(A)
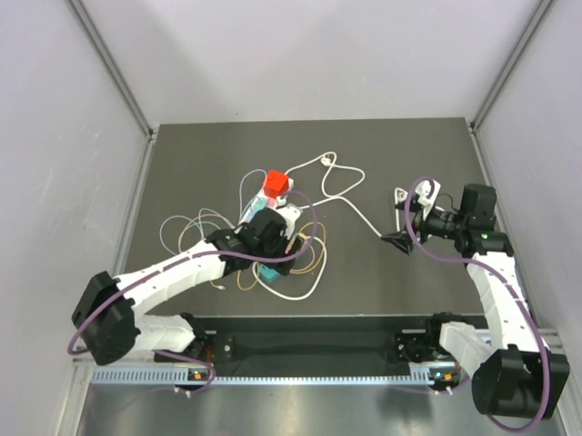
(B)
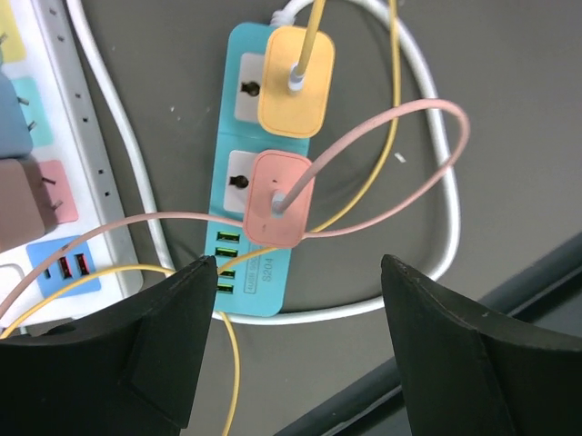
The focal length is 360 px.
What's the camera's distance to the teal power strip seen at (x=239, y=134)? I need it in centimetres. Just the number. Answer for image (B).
18.7
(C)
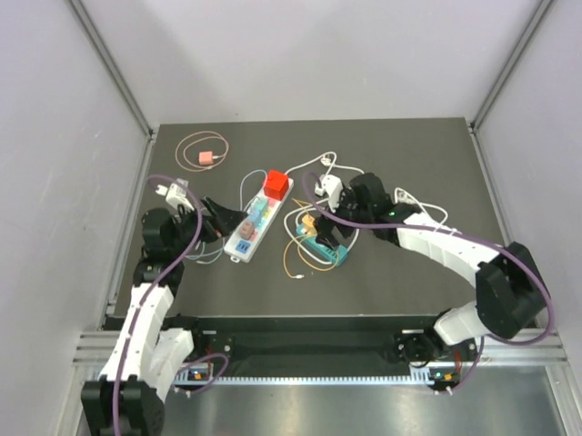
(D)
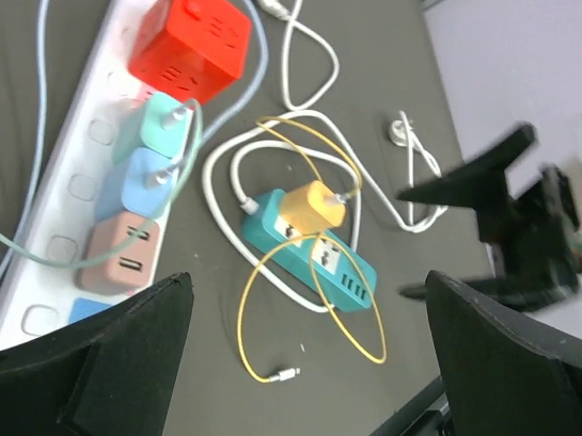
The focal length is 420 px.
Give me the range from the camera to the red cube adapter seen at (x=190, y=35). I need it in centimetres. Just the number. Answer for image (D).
27.7
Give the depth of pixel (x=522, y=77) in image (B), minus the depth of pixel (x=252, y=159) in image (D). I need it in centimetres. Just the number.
-19.7
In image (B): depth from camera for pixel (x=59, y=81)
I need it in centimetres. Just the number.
17.9
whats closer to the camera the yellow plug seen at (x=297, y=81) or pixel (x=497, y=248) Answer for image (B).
yellow plug seen at (x=297, y=81)
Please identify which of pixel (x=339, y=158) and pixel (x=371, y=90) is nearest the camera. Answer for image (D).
pixel (x=339, y=158)
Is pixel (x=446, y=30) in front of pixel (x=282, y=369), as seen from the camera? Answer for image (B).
yep
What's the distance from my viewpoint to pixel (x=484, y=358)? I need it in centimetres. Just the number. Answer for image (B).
6.5
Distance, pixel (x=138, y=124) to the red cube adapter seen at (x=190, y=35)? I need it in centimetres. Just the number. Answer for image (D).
6.9
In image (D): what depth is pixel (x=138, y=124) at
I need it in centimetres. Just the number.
26.3
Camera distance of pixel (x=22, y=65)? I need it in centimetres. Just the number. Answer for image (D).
28.3
